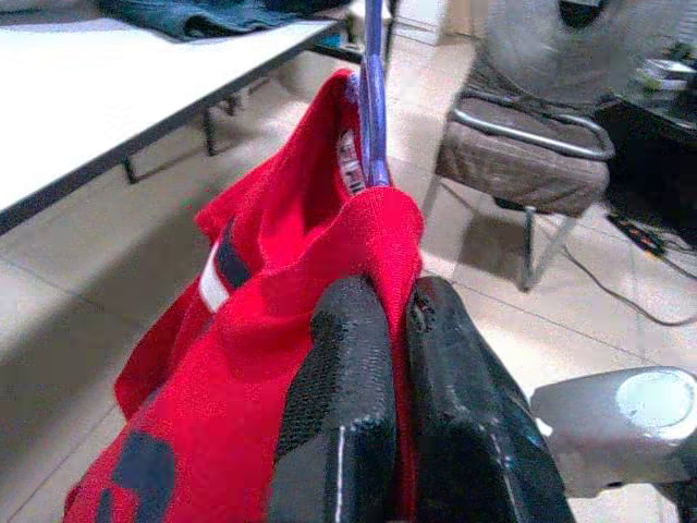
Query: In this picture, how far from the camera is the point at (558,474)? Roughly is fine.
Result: Approximately 6 cm
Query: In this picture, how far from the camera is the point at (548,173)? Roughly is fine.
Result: Approximately 107 cm
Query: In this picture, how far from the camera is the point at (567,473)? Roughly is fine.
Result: Approximately 36 cm
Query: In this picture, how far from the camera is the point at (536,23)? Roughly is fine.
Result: Approximately 102 cm
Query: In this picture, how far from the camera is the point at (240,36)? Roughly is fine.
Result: Approximately 52 cm
